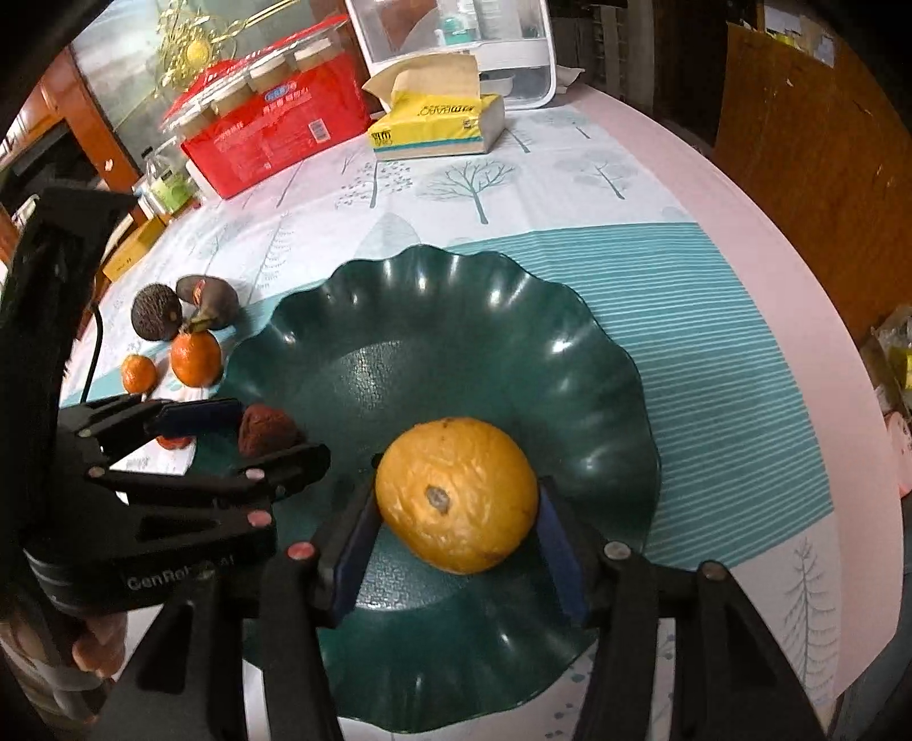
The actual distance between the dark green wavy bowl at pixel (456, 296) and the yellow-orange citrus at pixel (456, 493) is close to 119 mm.
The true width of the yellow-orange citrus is 51 mm.
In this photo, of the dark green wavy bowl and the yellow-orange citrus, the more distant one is the dark green wavy bowl.
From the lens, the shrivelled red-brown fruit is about 151 mm away.
